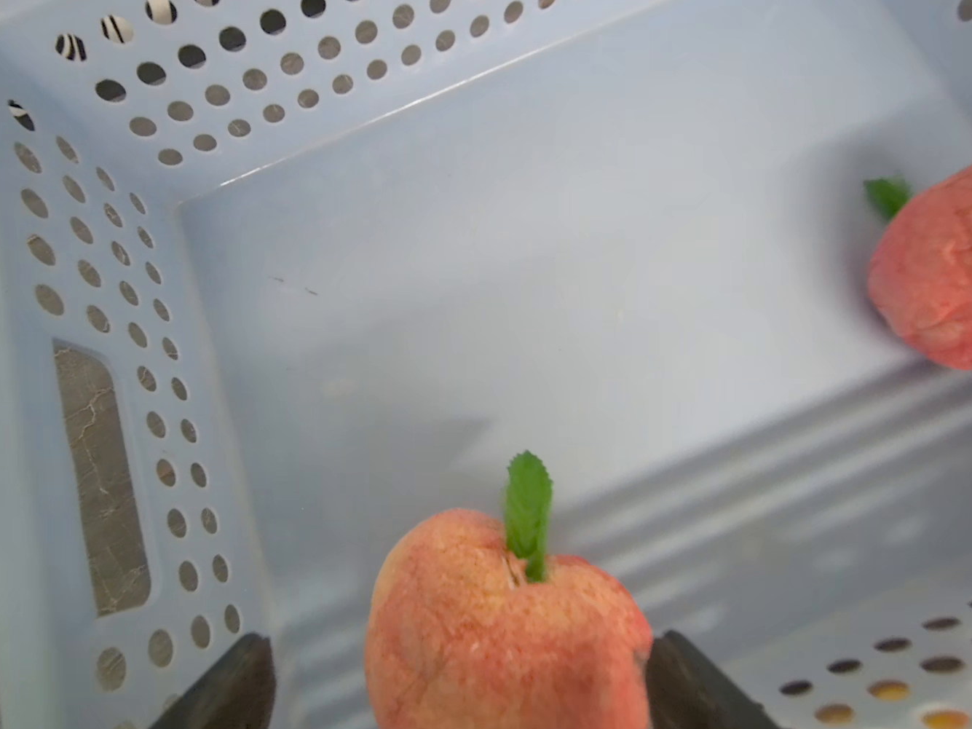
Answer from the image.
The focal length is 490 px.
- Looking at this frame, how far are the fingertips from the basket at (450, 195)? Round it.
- 16 cm
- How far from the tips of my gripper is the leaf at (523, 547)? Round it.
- 3 cm
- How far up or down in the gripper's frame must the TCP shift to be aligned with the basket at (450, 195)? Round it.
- 6 cm up
